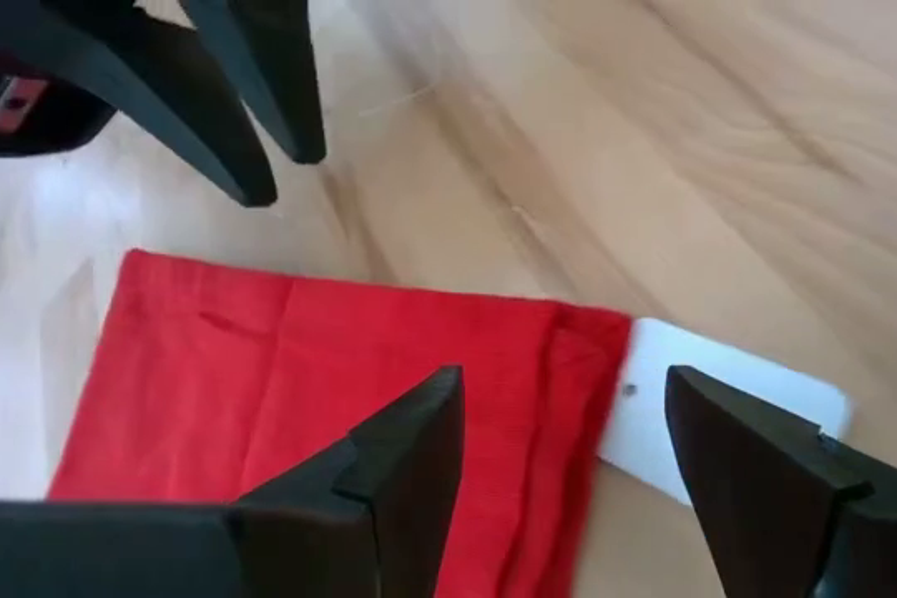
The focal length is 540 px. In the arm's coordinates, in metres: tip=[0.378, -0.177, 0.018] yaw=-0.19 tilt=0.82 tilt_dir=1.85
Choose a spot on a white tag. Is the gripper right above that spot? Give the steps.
White tag: at (651, 424)
Where the gripper would land: (607, 413)
Offset right in the picture ≈ 0.010 m
Offset up in the picture ≈ -0.003 m
Picture right, in the arm's axes = (cos(yaw), sin(yaw)) = (cos(-0.19), sin(-0.19)) = (0.982, -0.189)
Picture up, in the arm's axes = (-sin(yaw), cos(yaw)) = (0.189, 0.982)
Move = offset right * picture right + offset up * picture up = 0.010 * (0.982, -0.189) + (-0.003) * (0.189, 0.982) = (0.009, -0.005) m
Goal = tip + move = (0.378, -0.177) + (0.009, -0.005) = (0.387, -0.182) m
Length of the move = sqrt(0.009^2 + (-0.005)^2) = 0.010 m
Lined up (within 0.02 m)? 0.010 < 0.02, so yes
